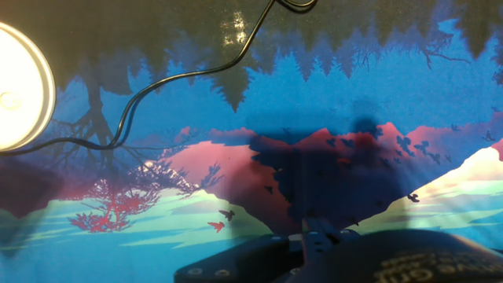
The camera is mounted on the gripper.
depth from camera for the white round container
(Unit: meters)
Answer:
0.380
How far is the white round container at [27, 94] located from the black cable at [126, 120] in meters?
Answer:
0.101
